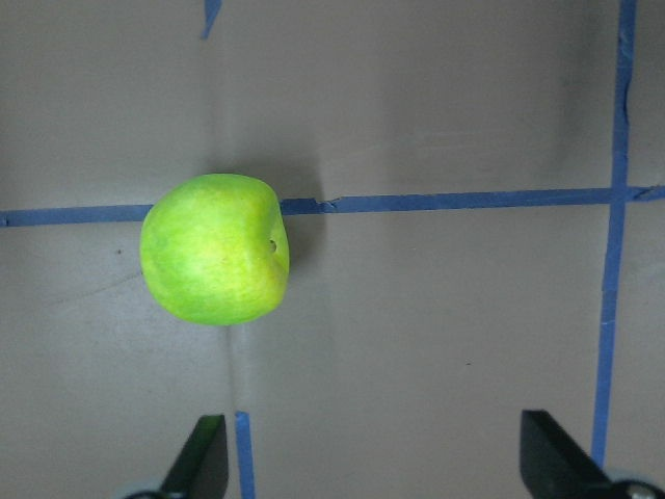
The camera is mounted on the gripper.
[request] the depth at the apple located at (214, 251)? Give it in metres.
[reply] 0.232 m.
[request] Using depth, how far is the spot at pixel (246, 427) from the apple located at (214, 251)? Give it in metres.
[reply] 0.154 m.
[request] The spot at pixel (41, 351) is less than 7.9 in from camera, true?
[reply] No.
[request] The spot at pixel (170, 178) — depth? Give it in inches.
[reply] 11.6 in.
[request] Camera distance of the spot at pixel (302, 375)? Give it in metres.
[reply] 0.322 m.
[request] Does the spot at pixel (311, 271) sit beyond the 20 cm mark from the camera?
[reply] Yes.
